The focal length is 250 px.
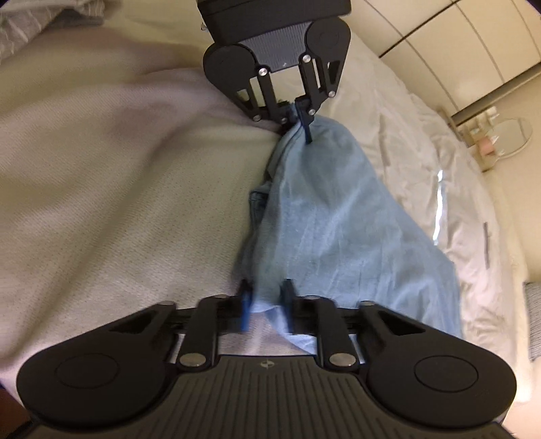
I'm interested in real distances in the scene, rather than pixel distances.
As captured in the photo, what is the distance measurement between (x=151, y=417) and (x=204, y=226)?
0.15m

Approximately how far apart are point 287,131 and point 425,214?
0.38 m

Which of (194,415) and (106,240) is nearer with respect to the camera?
(194,415)

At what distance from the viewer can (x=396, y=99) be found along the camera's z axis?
675mm

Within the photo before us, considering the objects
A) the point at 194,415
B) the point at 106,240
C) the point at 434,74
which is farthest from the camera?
the point at 434,74

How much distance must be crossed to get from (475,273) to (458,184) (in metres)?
0.28

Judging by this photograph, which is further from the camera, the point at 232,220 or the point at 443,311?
the point at 443,311

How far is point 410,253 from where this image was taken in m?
0.32

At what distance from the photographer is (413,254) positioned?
32.3cm

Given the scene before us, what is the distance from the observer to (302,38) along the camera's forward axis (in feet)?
0.52

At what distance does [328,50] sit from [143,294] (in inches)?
9.15

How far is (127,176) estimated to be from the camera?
0.499 feet

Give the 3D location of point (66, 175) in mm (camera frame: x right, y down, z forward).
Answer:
(-132, -36, 124)

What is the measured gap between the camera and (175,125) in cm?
18.8

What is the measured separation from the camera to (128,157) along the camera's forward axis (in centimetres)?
15.6

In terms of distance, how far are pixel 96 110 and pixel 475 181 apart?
3.304ft

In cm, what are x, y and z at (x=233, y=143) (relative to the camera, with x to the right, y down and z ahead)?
(-3.1, -7.7, 21.6)

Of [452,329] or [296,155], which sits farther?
[452,329]

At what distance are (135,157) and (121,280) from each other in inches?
3.47

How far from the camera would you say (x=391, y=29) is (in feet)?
3.83

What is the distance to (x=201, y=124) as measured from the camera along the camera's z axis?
204 mm

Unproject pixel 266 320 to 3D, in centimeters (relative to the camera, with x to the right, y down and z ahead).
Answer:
(-0.1, 6.3, 16.8)

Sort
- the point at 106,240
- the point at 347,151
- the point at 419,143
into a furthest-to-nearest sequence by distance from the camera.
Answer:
the point at 419,143 > the point at 347,151 > the point at 106,240
